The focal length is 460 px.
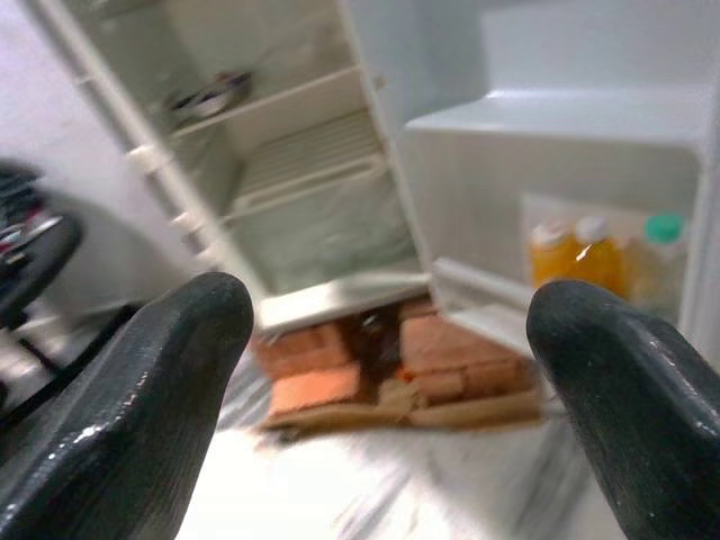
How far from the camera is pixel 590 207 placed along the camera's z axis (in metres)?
0.49

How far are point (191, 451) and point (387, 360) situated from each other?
1016mm

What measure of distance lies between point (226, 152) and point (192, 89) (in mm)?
136

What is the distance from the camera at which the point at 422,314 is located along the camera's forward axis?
0.89m

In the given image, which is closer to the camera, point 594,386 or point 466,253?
point 594,386

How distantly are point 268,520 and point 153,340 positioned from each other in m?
0.95

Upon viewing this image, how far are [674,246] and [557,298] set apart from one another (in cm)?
42.2

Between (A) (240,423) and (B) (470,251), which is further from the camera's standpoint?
(A) (240,423)

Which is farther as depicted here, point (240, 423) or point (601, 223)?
point (240, 423)

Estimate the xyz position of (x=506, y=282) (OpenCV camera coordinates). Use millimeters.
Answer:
(190, 17, 599)

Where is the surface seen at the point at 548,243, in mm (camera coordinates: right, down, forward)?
(216, -31, 528)

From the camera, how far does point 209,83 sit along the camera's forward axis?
86.2 cm

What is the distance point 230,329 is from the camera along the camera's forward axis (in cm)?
9.0

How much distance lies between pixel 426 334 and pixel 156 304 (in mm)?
802

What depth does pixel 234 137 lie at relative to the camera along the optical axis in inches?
39.42

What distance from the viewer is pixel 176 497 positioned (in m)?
0.07

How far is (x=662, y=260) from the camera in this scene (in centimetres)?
44.8

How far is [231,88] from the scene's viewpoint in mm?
791

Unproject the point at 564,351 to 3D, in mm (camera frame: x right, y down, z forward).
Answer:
(39, 16, 87)

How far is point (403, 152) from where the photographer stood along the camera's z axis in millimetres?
559

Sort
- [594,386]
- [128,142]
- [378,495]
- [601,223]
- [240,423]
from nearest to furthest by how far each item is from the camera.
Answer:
[594,386] → [601,223] → [128,142] → [378,495] → [240,423]

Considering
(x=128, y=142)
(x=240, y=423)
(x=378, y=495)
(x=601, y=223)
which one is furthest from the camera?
(x=240, y=423)

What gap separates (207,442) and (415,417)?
87.4 cm
